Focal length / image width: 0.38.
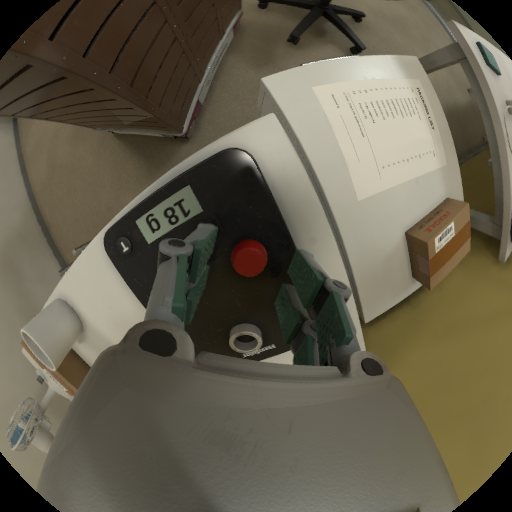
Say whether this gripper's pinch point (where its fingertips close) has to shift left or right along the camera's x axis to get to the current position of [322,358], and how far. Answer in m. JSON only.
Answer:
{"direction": "right", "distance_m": 0.031}

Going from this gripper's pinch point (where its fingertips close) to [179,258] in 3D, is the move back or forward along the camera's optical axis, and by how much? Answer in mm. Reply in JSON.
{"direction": "back", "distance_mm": 55}

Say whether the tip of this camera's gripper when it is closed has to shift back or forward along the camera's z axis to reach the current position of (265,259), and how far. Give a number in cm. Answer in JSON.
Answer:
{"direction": "forward", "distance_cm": 2.6}

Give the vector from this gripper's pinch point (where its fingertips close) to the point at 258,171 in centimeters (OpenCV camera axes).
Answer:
(0.7, -8.0, 1.1)

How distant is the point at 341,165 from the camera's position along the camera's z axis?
0.890 feet

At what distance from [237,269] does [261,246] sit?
2.7 centimetres

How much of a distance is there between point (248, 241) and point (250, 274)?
0.03 metres

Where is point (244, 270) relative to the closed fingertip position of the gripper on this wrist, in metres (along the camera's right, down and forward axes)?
(-0.004, -0.004, 0.027)

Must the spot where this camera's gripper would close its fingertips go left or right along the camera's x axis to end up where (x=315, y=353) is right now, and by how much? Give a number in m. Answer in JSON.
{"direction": "right", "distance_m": 0.035}

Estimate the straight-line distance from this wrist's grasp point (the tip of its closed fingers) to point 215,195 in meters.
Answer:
0.07

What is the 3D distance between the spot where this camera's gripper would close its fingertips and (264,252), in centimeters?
3.5

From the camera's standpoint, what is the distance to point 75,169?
0.71 meters

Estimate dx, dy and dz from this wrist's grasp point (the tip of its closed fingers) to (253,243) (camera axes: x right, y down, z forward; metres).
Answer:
(0.003, -0.025, 0.025)

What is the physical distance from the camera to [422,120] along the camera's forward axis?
22.6 cm

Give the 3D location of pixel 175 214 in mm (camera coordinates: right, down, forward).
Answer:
(-66, -34, 147)

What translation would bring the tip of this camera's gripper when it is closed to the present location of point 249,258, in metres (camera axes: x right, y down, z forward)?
(0.000, -0.014, 0.023)

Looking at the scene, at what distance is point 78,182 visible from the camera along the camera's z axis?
74.8 cm

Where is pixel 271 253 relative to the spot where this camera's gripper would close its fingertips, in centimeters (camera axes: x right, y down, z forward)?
(1.8, -1.8, 3.6)

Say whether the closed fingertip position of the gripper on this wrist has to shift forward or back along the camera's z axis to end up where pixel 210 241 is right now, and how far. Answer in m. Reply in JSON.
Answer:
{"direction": "back", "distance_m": 0.021}

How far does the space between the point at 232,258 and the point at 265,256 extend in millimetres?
26
